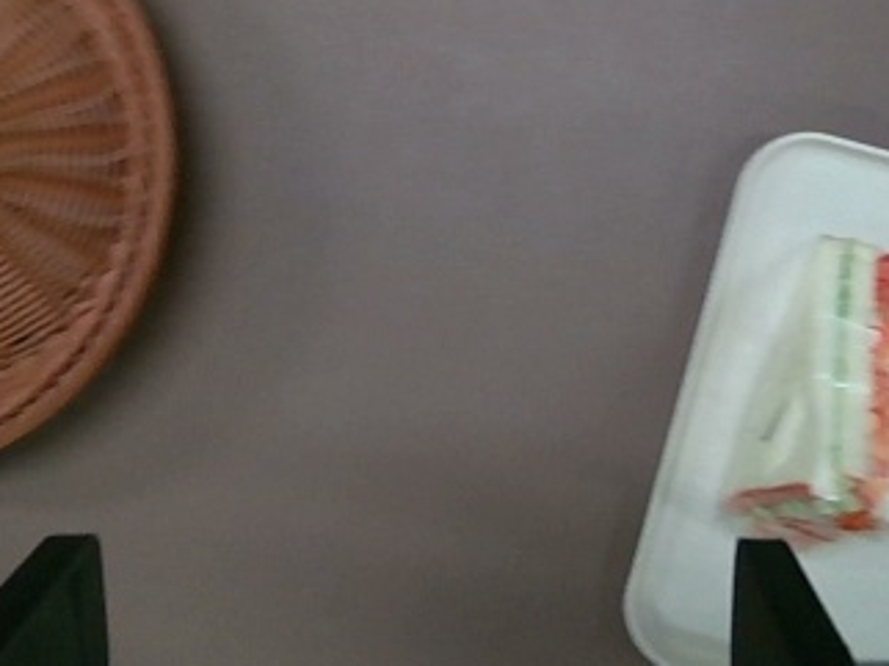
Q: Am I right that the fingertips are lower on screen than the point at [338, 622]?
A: No
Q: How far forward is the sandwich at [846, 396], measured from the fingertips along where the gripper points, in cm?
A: 27.8 centimeters
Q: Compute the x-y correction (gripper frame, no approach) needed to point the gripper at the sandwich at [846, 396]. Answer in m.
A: Right: 0.156 meters / down: 0.074 meters
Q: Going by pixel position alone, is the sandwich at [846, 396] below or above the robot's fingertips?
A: Above
